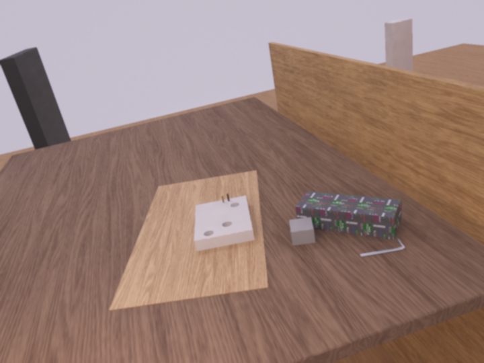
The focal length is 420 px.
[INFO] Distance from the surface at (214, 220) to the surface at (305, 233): 214 millimeters
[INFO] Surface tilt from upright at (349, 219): 0°
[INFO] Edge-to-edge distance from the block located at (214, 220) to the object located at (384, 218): 96 millimeters
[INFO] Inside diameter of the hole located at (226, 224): 22 millimeters
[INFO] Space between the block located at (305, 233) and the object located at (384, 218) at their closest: 6 millimeters
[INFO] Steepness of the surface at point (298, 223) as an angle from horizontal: 0°
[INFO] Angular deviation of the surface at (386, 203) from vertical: 90°
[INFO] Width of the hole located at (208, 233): 21 millimeters
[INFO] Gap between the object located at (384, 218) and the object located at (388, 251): 4 millimeters
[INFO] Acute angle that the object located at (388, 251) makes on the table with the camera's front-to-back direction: 89°
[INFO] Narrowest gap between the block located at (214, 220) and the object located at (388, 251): 218 millimeters
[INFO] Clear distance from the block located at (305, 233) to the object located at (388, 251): 95 millimeters
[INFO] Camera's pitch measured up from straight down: 65°
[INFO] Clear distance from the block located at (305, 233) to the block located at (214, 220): 77 millimeters
